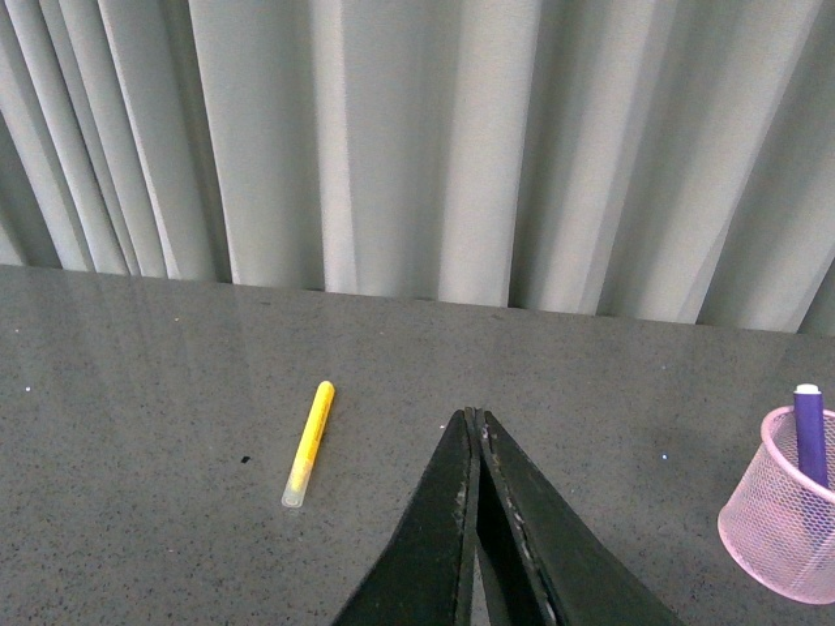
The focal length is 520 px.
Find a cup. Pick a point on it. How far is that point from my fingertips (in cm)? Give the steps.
Where the fingertips would meet: pixel (463, 430), depth ≈ 10.2 cm
Cup: pixel (783, 522), depth ≈ 32.4 cm
Forward = object depth - fingertip depth = 32.4 - 10.2 = 22.2 cm
Right of the fingertips ≈ 22.1 cm
Down from the fingertips ≈ 10.5 cm
Total distance = √(forward² + right² + down²) = √(22.2² + 22.1² + 10.5²) = 33.0 cm
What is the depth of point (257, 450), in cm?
43.2
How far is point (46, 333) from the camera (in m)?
0.57
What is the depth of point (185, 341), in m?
0.57
